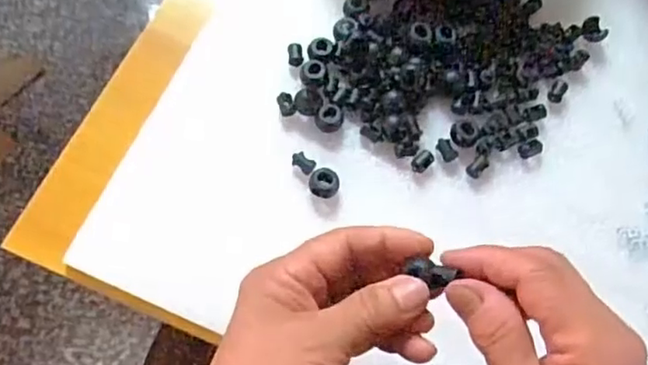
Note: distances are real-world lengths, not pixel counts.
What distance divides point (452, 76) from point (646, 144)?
131 mm

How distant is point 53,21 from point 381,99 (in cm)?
84.9

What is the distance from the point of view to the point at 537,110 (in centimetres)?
40.0

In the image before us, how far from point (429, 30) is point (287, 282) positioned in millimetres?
210

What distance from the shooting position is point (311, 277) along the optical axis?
0.278 meters

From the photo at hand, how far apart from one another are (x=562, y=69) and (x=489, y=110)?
6.2 centimetres

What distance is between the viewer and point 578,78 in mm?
413

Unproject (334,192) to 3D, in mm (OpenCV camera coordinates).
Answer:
(6, 6, 372)

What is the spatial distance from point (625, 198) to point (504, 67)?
0.366 ft

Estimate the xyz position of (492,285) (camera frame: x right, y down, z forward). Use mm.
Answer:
(71, 44, 263)

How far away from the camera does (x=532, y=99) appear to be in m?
0.404

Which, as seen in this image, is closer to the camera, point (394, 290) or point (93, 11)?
point (394, 290)

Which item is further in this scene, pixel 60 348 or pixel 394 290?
pixel 60 348

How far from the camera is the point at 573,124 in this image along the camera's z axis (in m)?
0.400

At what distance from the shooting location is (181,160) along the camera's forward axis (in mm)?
382

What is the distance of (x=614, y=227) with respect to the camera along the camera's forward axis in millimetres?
378

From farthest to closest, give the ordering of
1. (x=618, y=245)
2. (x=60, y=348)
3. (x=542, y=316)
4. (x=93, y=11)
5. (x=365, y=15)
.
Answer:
(x=93, y=11), (x=60, y=348), (x=365, y=15), (x=618, y=245), (x=542, y=316)

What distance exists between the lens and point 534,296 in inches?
10.00

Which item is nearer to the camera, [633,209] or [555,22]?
[633,209]

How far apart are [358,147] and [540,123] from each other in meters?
0.119

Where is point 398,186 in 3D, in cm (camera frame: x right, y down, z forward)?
(4.6, 0.3, 38.2)

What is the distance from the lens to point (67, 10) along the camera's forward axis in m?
1.057

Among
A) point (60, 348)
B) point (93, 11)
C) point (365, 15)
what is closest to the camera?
point (365, 15)
